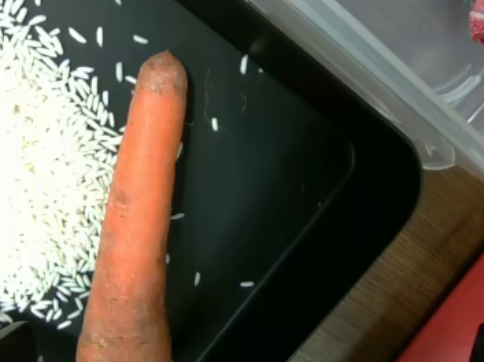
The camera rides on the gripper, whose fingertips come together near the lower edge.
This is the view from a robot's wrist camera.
In camera coordinates, the black tray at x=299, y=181 has a depth of 19.7 cm.
Along where the gripper points, the separation between its tips and the carrot is 5.3 cm.
To line the gripper up with the black tray, it needs to move 1.8 cm right.
